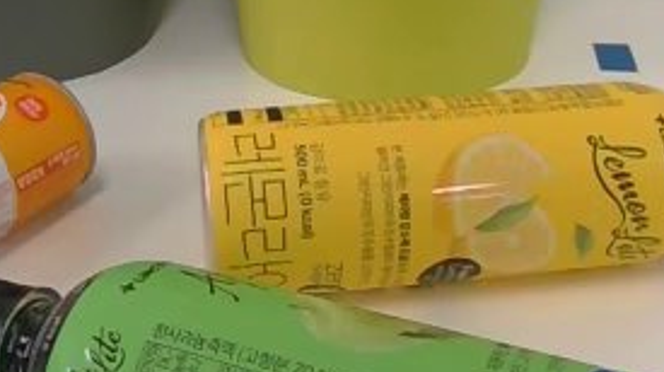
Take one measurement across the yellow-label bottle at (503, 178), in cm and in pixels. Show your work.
True size ≈ 6.0 cm
Edge pixels: (497, 92), (510, 273)
Size in pixels = √((510 − 497)² + (273 − 92)²) = 181 px
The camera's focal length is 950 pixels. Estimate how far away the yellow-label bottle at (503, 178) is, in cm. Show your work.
Depth = focal length × true size ÷ size in pixels = 950 × 6.0 ÷ 181 = 31.5 cm
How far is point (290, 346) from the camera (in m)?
0.211
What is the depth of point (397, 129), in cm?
30.3
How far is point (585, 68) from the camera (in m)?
0.495
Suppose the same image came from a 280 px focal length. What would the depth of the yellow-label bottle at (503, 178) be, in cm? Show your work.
Depth = focal length × true size ÷ size in pixels = 280 × 6.0 ÷ 181 = 9.3 cm
